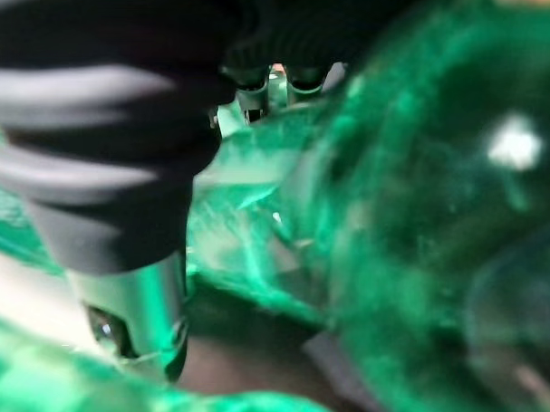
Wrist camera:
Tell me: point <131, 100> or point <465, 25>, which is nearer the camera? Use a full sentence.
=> Comparing point <131, 100> and point <465, 25>, the smaller distance from the camera belongs to point <131, 100>.
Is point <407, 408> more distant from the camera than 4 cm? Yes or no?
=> yes
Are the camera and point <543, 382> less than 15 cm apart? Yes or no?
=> yes
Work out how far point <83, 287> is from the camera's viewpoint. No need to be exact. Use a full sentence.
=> The camera's distance to point <83, 287> comes out to 7 cm.
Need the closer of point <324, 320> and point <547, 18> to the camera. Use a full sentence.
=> In the comparison between point <324, 320> and point <547, 18>, the closer to the camera is point <547, 18>.
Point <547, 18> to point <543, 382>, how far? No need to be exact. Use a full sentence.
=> The 3D distance between point <547, 18> and point <543, 382> comes to 10 cm.
